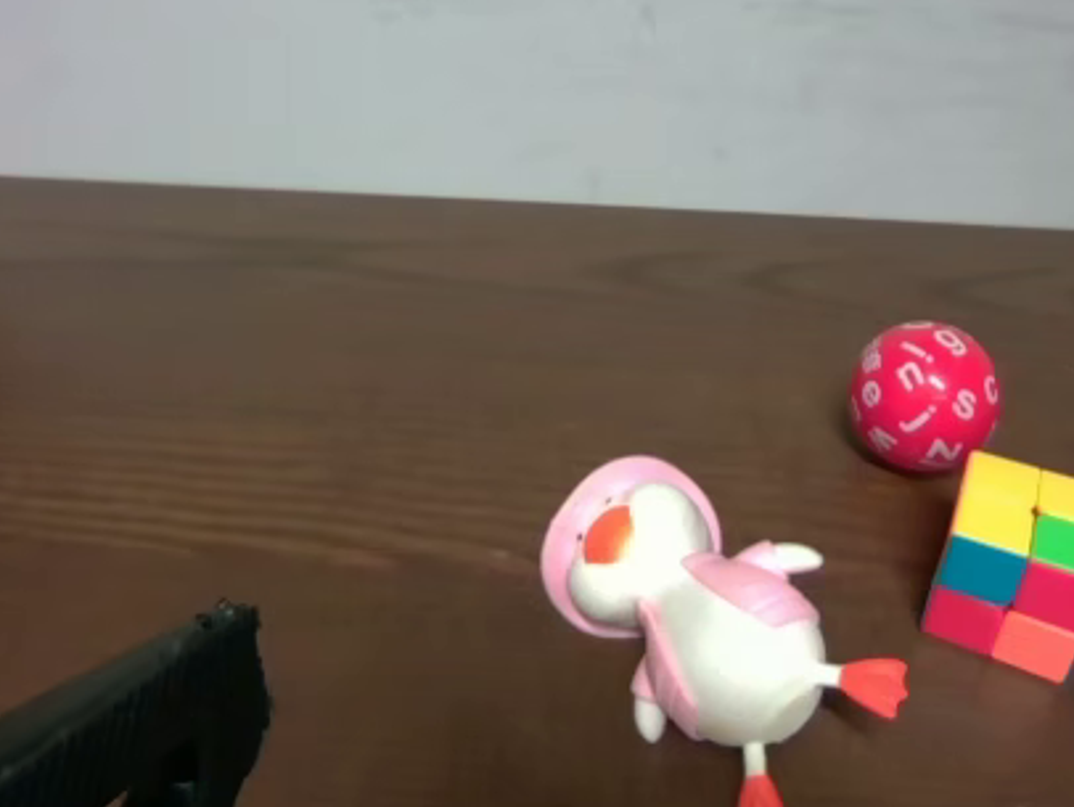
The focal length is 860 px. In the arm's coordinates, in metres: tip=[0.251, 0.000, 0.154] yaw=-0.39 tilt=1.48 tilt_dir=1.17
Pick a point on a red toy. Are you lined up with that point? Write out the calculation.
Red toy: at (924, 390)
Spot straight below the gripper: below the image
Offset right in the image ≈ 0.111 m
Offset up in the image ≈ 0.222 m
Image right, in the arm's axes = (cos(yaw), sin(yaw)) = (cos(-0.39), sin(-0.39)) = (0.925, -0.380)
Image up, in the arm's axes = (-sin(yaw), cos(yaw)) = (0.380, 0.925)
Move = offset right · image right + offset up · image up = 0.111 · (0.925, -0.380) + 0.222 · (0.380, 0.925) = (0.187, 0.163) m
New position = tip + move = (0.251, 0.000) + (0.187, 0.163) = (0.438, 0.163) m
Length of the move = √(0.187² + 0.163²) = 0.248 m
Lined up (within 0.02 m)? 0.248 ≥ 0.02, so no
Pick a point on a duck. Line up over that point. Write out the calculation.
Duck: at (736, 676)
Spot straight below the gripper: below the image
Offset right in the image ≈ 0.028 m
Offset up in the image ≈ 0.095 m
Image right, in the arm's axes = (cos(yaw), sin(yaw)) = (cos(-0.39), sin(-0.39)) = (0.925, -0.380)
Image up, in the arm's axes = (-sin(yaw), cos(yaw)) = (0.380, 0.925)
Move = offset right · image right + offset up · image up = 0.028 · (0.925, -0.380) + 0.095 · (0.380, 0.925) = (0.062, 0.077) m
New position = tip + move = (0.251, 0.000) + (0.062, 0.077) = (0.313, 0.077) m
Length of the move = √(0.062² + 0.077²) = 0.099 m
Lined up before moving (within 0.02 m)? 0.099 ≥ 0.02, so no
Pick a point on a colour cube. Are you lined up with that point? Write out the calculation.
Colour cube: at (1017, 596)
Spot straight below the gripper: below the image
Offset right in the image ≈ 0.122 m
Offset up in the image ≈ 0.131 m
Image right, in the arm's axes = (cos(yaw), sin(yaw)) = (cos(-0.39), sin(-0.39)) = (0.925, -0.380)
Image up, in the arm's axes = (-sin(yaw), cos(yaw)) = (0.380, 0.925)
Move = offset right · image right + offset up · image up = 0.122 · (0.925, -0.380) + 0.131 · (0.380, 0.925) = (0.163, 0.075) m
New position = tip + move = (0.251, 0.000) + (0.163, 0.075) = (0.414, 0.075) m
Length of the move = √(0.163² + 0.075²) = 0.179 m
Lined up (within 0.02 m)? 0.179 ≥ 0.02, so no
